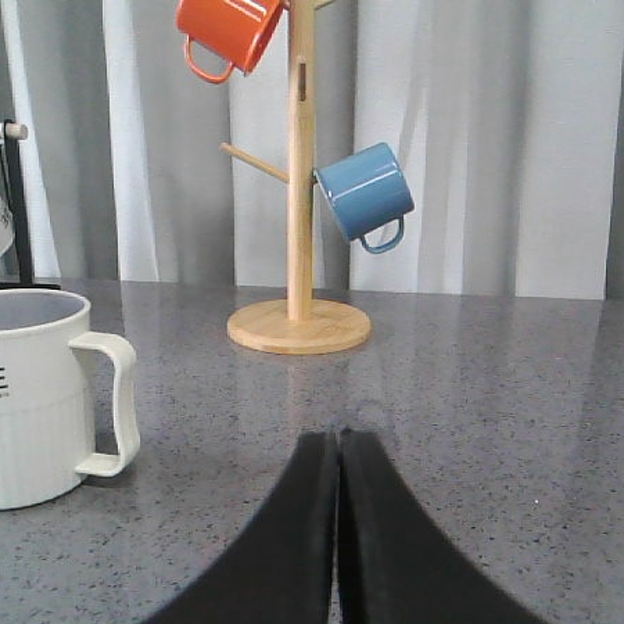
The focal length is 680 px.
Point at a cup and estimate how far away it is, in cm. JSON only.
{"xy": [6, 395], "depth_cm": 33.1}
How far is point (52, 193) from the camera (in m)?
0.775
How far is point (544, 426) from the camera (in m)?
0.456
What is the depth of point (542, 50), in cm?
67.8
